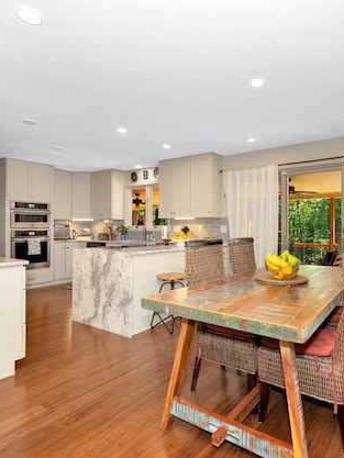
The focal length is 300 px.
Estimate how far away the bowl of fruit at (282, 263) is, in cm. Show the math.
Edge pixels: (265, 265), (300, 265)
Actual size ≈ 24.6 cm
Apparent size = 300 - 265 = 35 px
Depth = focal length * actual size / apparent size = 300 * 24.6 / 35 = 210.9 cm
